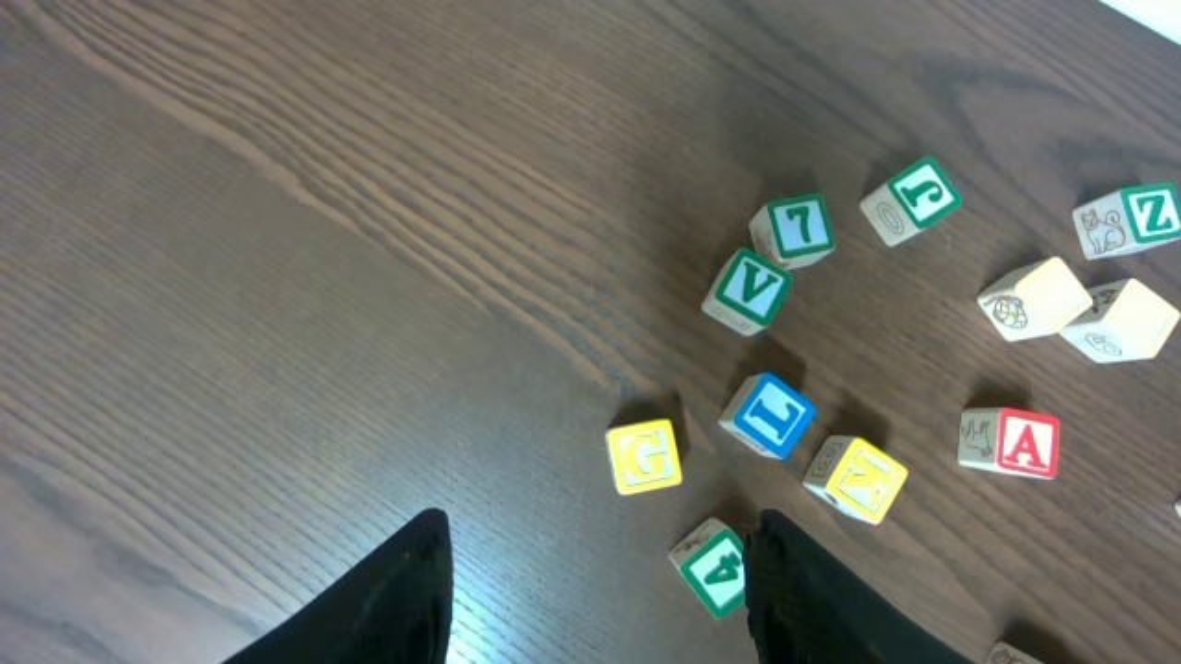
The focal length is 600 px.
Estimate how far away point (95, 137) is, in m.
0.320
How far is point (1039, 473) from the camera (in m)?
0.281
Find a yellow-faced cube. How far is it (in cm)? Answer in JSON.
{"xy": [641, 443], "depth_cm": 27.6}
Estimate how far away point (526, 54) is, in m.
0.336
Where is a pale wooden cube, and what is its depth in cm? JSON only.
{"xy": [1039, 297], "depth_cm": 29.3}
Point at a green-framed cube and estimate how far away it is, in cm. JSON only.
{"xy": [794, 233], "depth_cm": 29.4}
